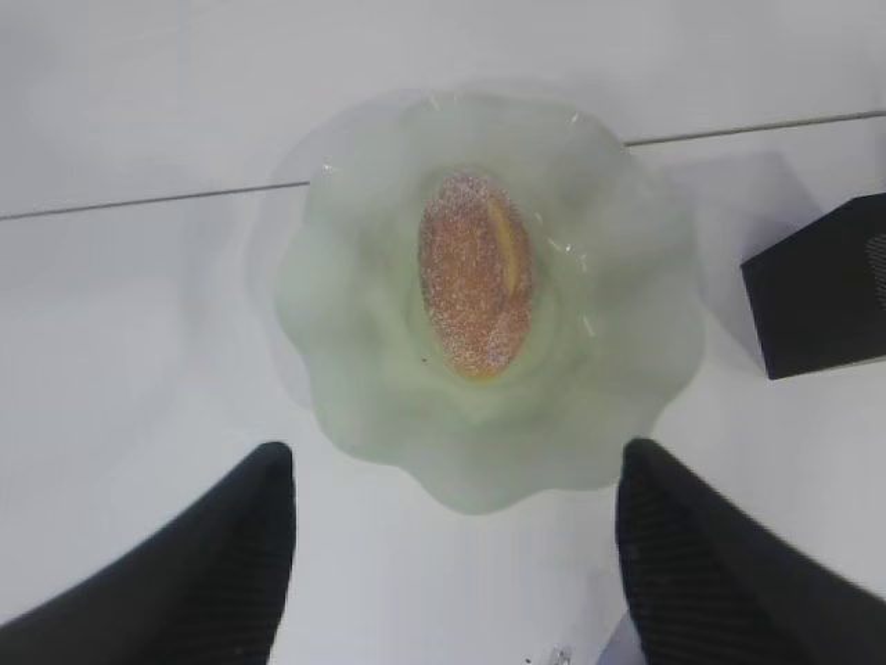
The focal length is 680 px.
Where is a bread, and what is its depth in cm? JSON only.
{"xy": [475, 250], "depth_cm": 33.9}
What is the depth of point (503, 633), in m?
0.367
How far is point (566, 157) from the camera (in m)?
0.378
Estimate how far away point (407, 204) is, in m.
0.389
